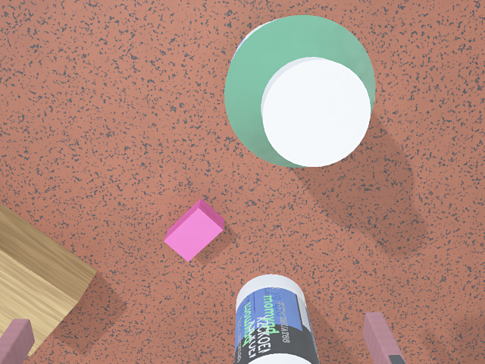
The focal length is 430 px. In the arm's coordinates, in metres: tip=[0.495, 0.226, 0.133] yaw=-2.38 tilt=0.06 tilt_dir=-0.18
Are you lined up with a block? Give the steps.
Block: at (194, 230)
Where the gripper would land: (221, 185)
Error right in the picture ≈ -0.016 m
Error up in the picture ≈ -0.022 m
Picture right, in the arm's axes = (cos(yaw), sin(yaw)) = (cos(-2.38), sin(-2.38)) = (-0.724, -0.690)
Picture up, in the arm's axes = (-sin(yaw), cos(yaw)) = (0.690, -0.724)
Move = error right * picture right + error up * picture up = -0.016 * (-0.724, -0.690) + (-0.022) * (0.690, -0.724) = (-0.004, 0.027) m
New position = tip + move = (0.495, 0.226) + (-0.004, 0.027) = (0.491, 0.253) m
Length of the move = sqrt((-0.004)^2 + 0.027^2) = 0.027 m
Lined up (within 0.02 m)? 0.027 >= 0.02, so no
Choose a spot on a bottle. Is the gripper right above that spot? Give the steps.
Bottle: at (300, 93)
Where the gripper would land: (221, 185)
Error right in the picture ≈ 0.029 m
Error up in the picture ≈ 0.072 m
Picture right, in the arm's axes = (cos(yaw), sin(yaw)) = (cos(-2.38), sin(-2.38)) = (-0.724, -0.690)
Picture up, in the arm's axes = (-sin(yaw), cos(yaw)) = (0.690, -0.724)
Move = error right * picture right + error up * picture up = 0.029 * (-0.724, -0.690) + 0.072 * (0.690, -0.724) = (0.029, -0.072) m
New position = tip + move = (0.495, 0.226) + (0.029, -0.072) = (0.524, 0.154) m
Length of the move = sqrt(0.029^2 + (-0.072)^2) = 0.078 m
Lined up (within 0.02 m)? 0.078 >= 0.02, so no
